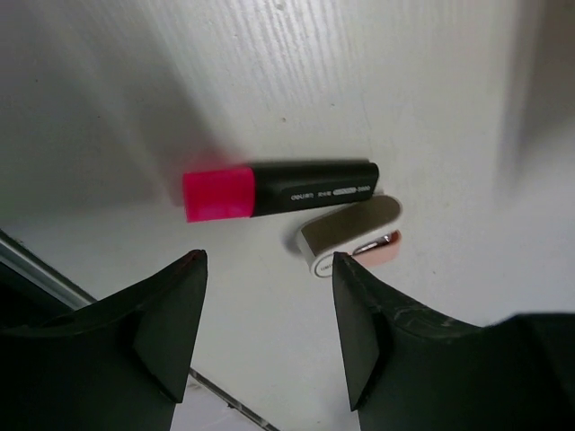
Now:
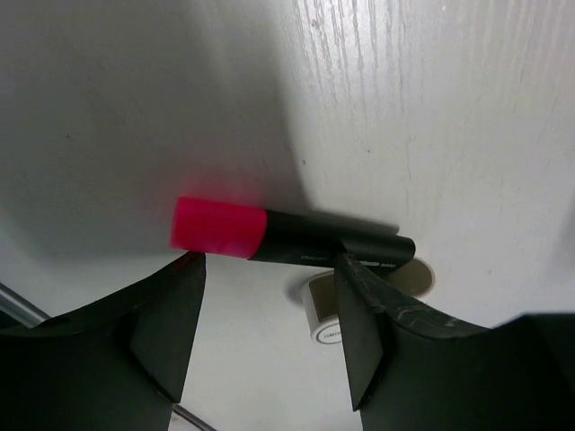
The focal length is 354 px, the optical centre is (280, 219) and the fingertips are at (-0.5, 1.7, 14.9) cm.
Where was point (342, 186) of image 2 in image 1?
[316, 135]
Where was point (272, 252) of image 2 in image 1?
[266, 205]
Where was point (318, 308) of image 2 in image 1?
[312, 246]
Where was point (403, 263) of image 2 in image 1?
[374, 184]
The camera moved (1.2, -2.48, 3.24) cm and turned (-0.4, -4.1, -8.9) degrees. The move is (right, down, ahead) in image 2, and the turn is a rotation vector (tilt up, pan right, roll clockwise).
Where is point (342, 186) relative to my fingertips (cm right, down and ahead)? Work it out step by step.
Same point in image 1: (316, 135)
Lens distortion: small
With the camera's turn undone = (316, 135) rotated by (0.4, 4.1, 8.9) degrees = (355, 140)
Shift in y = 140 - 186 = -46 px
Pixels from centre = 140 - 219 = -79 px
Depth = (focal length * move down - pixels from centre * move ahead) / shift = (354 * (-2.48) - (-79) * 3.24) / (-46) = (-877.92 - (-255.96)) / (-46) = -621.96 / (-46) = 13.5 cm
Right of the camera = (x - centre x) * depth / focal length = (342 - 280) * 13.5 / 354 = 2.4 cm
Down from the camera = (y - centre y) * depth / focal length = (186 - 219) * 13.5 / 354 = -1.3 cm
From the fingertips = (right, down, depth) - fingertips = (2.4, -1.3, 13.5) - (-0.5, 1.7, 14.9) = (2.9, -3.0, -1.4) cm
Would the fingertips close on that exact spot? no
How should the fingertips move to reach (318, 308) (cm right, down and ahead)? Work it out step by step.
Same point in image 1: (312, 246)
Lens distortion: small
With the camera's turn undone = (312, 246) rotated by (0.4, 4.1, 8.9) degrees = (333, 250)
Shift in y = 250 - 308 = -58 px
Pixels from centre = 250 - 219 = 31 px
Depth = (focal length * move down - pixels from centre * move ahead) / shift = (354 * (-2.48) - 31 * 3.24) / (-58) = (-877.92 - 100.44) / (-58) = -978.36 / (-58) = 16.9 cm
Right of the camera = (x - centre x) * depth / focal length = (318 - 280) * 16.9 / 354 = 1.8 cm
Down from the camera = (y - centre y) * depth / focal length = (308 - 219) * 16.9 / 354 = 4.2 cm
From the fingertips = (right, down, depth) - fingertips = (1.8, 4.2, 16.9) - (-0.5, 1.7, 14.9) = (2.3, 2.5, 2.0) cm
Would the fingertips close on that exact spot? no
